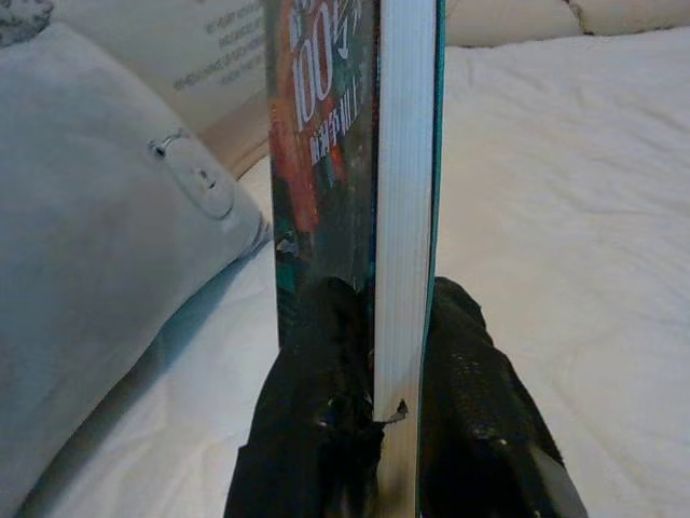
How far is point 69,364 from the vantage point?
0.797ft

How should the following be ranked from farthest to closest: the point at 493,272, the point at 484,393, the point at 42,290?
the point at 493,272 > the point at 42,290 > the point at 484,393

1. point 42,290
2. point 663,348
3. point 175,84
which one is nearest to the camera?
point 42,290

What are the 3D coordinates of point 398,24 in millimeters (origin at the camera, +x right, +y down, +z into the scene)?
(8, -35, 67)

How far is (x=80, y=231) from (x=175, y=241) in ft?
0.22

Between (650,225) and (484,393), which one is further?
(650,225)

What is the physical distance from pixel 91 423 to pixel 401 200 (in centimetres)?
31.6

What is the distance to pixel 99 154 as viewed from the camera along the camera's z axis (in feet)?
0.93

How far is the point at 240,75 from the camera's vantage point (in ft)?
1.93

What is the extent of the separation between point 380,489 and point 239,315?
30.6 cm

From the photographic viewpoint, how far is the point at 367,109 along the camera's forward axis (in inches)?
3.17

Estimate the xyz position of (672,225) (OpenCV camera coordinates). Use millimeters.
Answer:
(296, -27, 395)

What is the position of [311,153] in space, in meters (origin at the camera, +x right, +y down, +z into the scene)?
(-0.010, -0.030, 0.133)

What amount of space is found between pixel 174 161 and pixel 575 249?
34.3cm

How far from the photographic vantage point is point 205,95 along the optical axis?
532mm

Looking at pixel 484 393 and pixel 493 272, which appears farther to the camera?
pixel 493 272

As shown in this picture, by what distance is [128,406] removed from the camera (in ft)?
1.00

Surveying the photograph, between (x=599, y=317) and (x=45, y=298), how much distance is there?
1.181 feet

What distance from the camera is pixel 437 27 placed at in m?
0.07

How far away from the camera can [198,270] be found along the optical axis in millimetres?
333

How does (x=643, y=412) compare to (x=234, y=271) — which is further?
(x=234, y=271)

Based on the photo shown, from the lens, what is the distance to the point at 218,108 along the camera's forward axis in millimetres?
552
